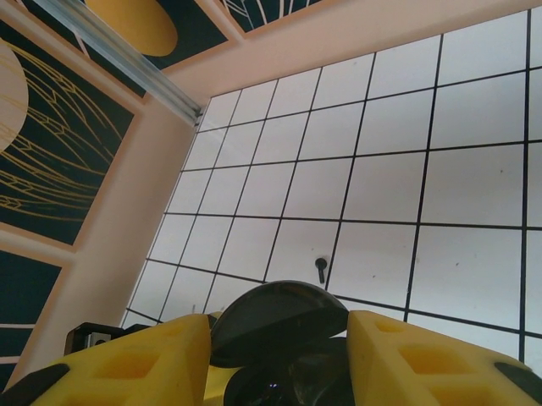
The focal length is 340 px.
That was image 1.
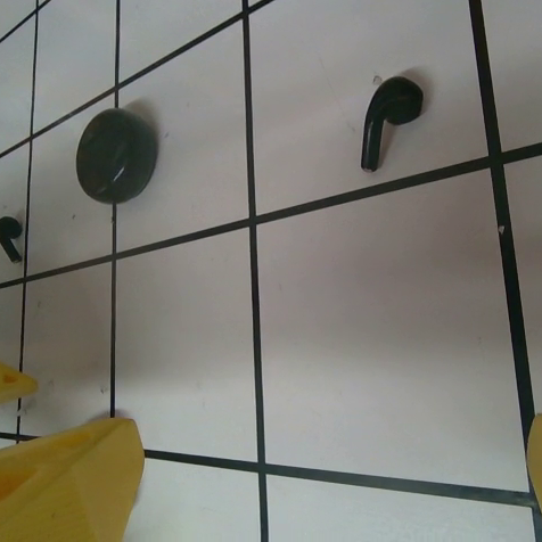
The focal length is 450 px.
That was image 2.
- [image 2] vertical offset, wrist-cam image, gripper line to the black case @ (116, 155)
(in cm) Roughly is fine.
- 3 cm up.
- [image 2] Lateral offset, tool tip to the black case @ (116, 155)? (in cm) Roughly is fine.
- 10 cm left.
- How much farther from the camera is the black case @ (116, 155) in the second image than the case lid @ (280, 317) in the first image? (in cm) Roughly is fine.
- 13 cm.
